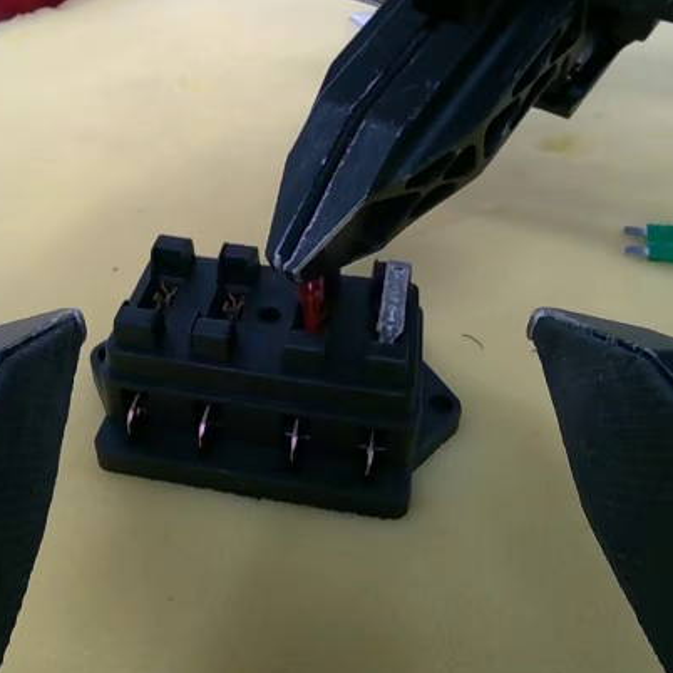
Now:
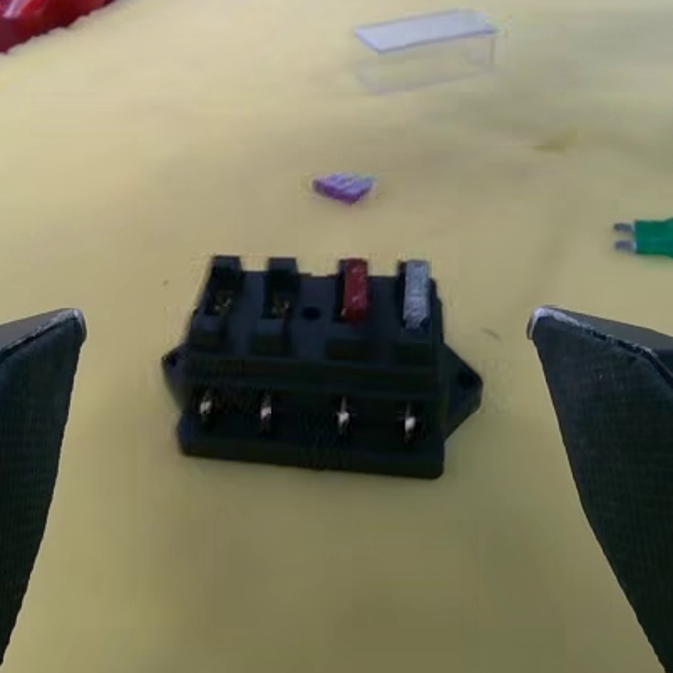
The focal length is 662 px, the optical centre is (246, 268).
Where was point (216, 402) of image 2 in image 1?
[146, 412]
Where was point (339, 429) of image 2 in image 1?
[289, 453]
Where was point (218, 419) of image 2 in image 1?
[146, 431]
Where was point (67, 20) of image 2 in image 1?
[56, 1]
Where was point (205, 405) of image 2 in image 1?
[132, 415]
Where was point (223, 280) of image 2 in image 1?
[169, 265]
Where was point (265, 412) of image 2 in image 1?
[203, 428]
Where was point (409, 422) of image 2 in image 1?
[372, 452]
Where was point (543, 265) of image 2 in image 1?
[542, 274]
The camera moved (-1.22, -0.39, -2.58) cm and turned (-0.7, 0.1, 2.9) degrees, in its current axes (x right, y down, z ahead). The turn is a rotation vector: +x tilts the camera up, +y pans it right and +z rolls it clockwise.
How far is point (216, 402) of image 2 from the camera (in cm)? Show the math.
Same point in image 1: (146, 412)
Lens distortion: small
Corrected for the turn = (146, 412) rotated by (0.7, -0.1, -2.9) degrees = (152, 408)
Parallax in x = 152 - 216 = -64 px
Pixels from centre = 152 - 246 = -94 px
Depth = (focal length · move right - pixels from centre · move ahead) / parallax = (662 · (-1.22) - (-94) · (-2.58)) / (-64) = (-807.64 - 242.52) / (-64) = -1050.16 / (-64) = 16.4 cm
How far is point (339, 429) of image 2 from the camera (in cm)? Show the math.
Same point in image 1: (289, 453)
Lens distortion: small
Corrected for the turn = (289, 453) rotated by (0.7, -0.1, -2.9) degrees = (297, 442)
Parallax in x = 297 - 339 = -42 px
Pixels from centre = 297 - 246 = 51 px
Depth = (focal length · move right - pixels from centre · move ahead) / parallax = (662 · (-1.22) - 51 · (-2.58)) / (-42) = (-807.64 - (-131.58)) / (-42) = -676.06 / (-42) = 16.1 cm
